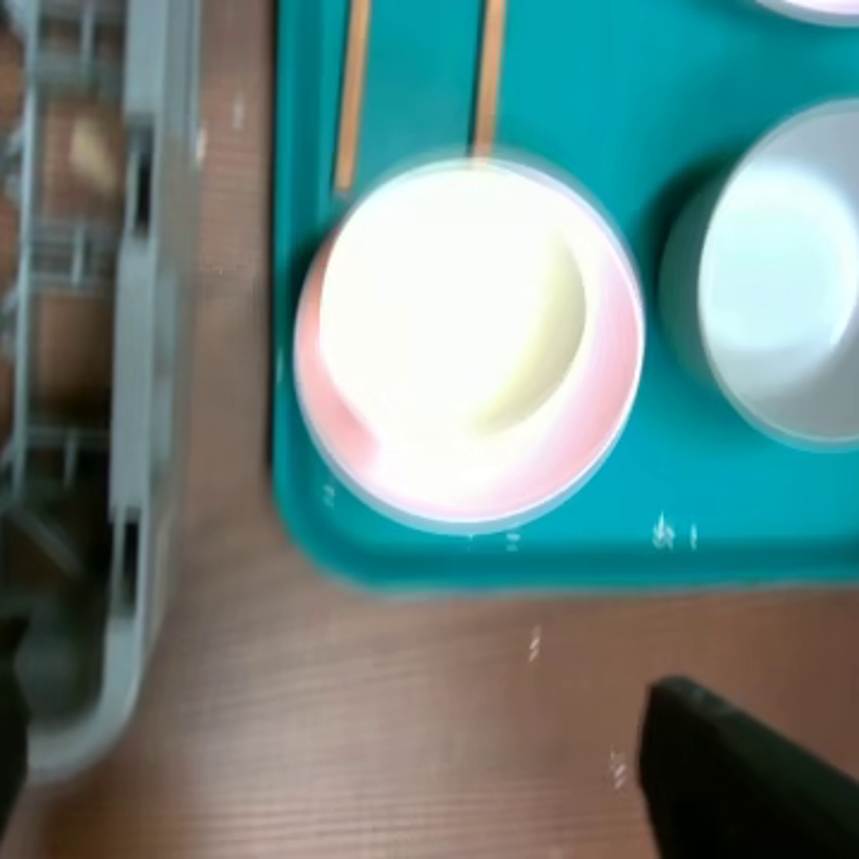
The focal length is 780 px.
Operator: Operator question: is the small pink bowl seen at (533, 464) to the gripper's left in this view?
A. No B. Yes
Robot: A. No
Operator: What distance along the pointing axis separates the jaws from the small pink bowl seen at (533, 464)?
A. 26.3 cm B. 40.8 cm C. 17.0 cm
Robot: C. 17.0 cm
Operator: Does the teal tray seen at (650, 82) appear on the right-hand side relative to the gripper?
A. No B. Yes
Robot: B. Yes
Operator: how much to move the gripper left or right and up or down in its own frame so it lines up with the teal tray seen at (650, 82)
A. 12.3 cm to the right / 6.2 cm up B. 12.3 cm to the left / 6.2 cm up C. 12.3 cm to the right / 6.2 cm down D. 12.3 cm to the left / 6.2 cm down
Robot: A. 12.3 cm to the right / 6.2 cm up
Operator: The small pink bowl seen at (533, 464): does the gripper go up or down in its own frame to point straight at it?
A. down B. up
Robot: A. down
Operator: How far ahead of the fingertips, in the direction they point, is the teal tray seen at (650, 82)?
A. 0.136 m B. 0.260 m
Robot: B. 0.260 m
